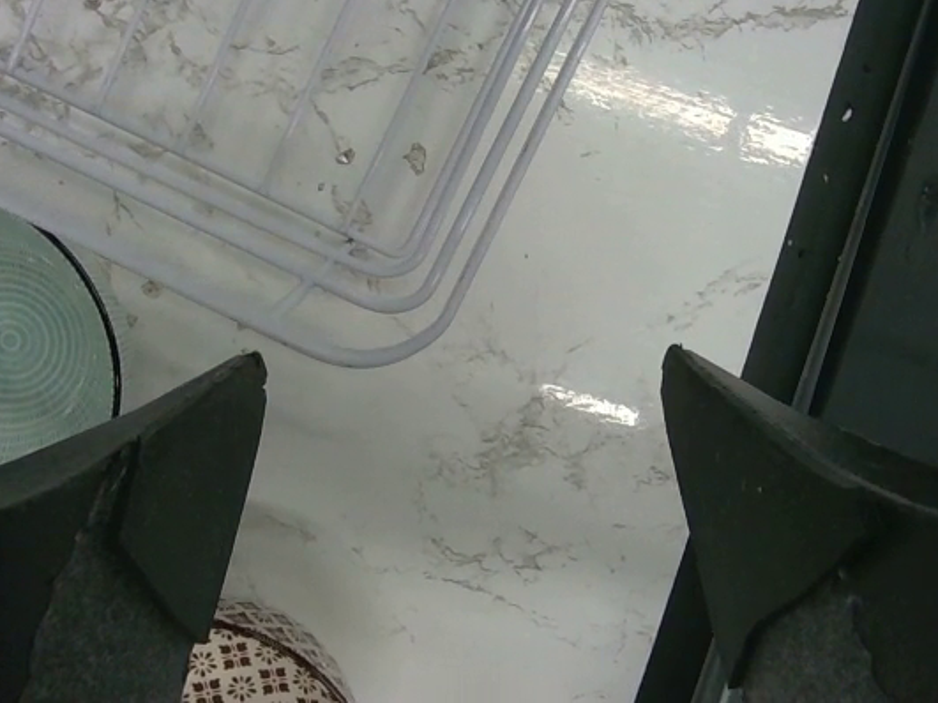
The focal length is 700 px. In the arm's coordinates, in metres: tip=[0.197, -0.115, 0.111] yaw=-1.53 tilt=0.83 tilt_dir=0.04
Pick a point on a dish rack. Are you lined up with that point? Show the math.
Dish rack: at (265, 76)
Spot straight below the gripper: (465, 317)
Offset right in the picture ≈ -0.070 m
Offset up in the picture ≈ 0.086 m
Picture right, in the arm's axes = (cos(yaw), sin(yaw)) = (cos(-1.53), sin(-1.53)) = (0.041, -0.999)
Picture up, in the arm's axes = (-sin(yaw), cos(yaw)) = (0.999, 0.041)
Move = offset right × picture right + offset up × picture up = -0.070 × (0.041, -0.999) + 0.086 × (0.999, 0.041) = (0.083, 0.073) m
Target = tip + move = (0.197, -0.115) + (0.083, 0.073) = (0.280, -0.042) m
Distance to move = √(0.083² + 0.073²) = 0.111 m
Lined up (within 0.02 m)? 0.111 ≥ 0.02, so no
